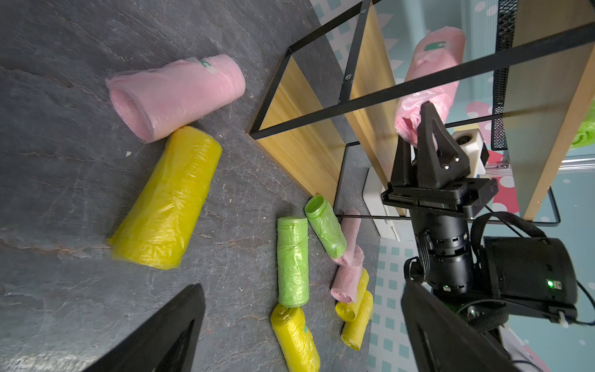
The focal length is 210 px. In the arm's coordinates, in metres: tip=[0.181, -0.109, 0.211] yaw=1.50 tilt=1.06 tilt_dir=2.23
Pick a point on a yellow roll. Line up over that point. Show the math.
Yellow roll: pixel (149, 239)
Going straight down, the gripper lands at: (163, 257)
Offset right in the image: about -0.011 m
Offset up in the image: about 0.015 m
Image right, in the arm's axes = (cos(yaw), sin(yaw)) = (cos(1.50), sin(1.50)) = (0.071, 0.997)
Image up, in the arm's axes = (-sin(yaw), cos(yaw)) = (-0.997, 0.071)
Move = offset right * image right + offset up * image up = -0.011 * (0.071, 0.997) + 0.015 * (-0.997, 0.071) = (-0.016, -0.010) m
Goal = tip + move = (0.181, -0.109) + (-0.016, -0.010) = (0.165, -0.119) m
Distance to move = sqrt((-0.016)^2 + (-0.010)^2) = 0.019 m
Already lined up (within 0.02 m)? 0.019 < 0.02, so yes
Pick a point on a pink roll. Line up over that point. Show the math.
Pink roll: pixel (160, 98)
Going straight down, the gripper lands at: (163, 257)
Offset right in the image: about -0.017 m
Offset up in the image: about 0.134 m
Image right, in the arm's axes = (cos(yaw), sin(yaw)) = (cos(1.50), sin(1.50)) = (0.071, 0.997)
Image up, in the arm's axes = (-sin(yaw), cos(yaw)) = (-0.997, 0.071)
Move = offset right * image right + offset up * image up = -0.017 * (0.071, 0.997) + 0.134 * (-0.997, 0.071) = (-0.135, -0.007) m
Goal = tip + move = (0.181, -0.109) + (-0.135, -0.007) = (0.046, -0.116) m
Distance to move = sqrt((-0.135)^2 + (-0.007)^2) = 0.135 m
Already lined up (within 0.02 m)? 0.135 >= 0.02, so no
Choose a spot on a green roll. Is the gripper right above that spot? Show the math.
Green roll: pixel (292, 226)
Going straight down, the gripper lands at: (163, 257)
Offset right in the image: about 0.189 m
Offset up in the image: about 0.017 m
Image right, in the arm's axes = (cos(yaw), sin(yaw)) = (cos(1.50), sin(1.50)) = (0.071, 0.997)
Image up, in the arm's axes = (-sin(yaw), cos(yaw)) = (-0.997, 0.071)
Move = offset right * image right + offset up * image up = 0.189 * (0.071, 0.997) + 0.017 * (-0.997, 0.071) = (-0.004, 0.190) m
Goal = tip + move = (0.181, -0.109) + (-0.004, 0.190) = (0.177, 0.081) m
Distance to move = sqrt((-0.004)^2 + 0.190^2) = 0.190 m
Lined up (within 0.02 m)? 0.190 >= 0.02, so no
